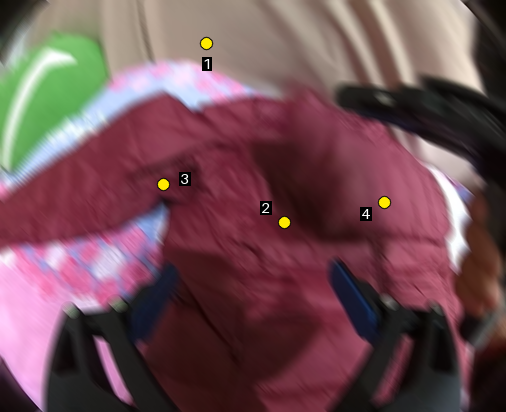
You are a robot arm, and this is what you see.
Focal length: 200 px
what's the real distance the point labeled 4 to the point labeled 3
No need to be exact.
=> Best guess: 28 centimetres.
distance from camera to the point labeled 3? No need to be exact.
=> The camera is 18 centimetres from the point labeled 3.
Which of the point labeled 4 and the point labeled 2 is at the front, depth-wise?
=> The point labeled 2 is closer.
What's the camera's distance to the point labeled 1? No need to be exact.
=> Approximately 22 centimetres.
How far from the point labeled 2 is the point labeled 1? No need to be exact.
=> Somewhere around 29 centimetres.
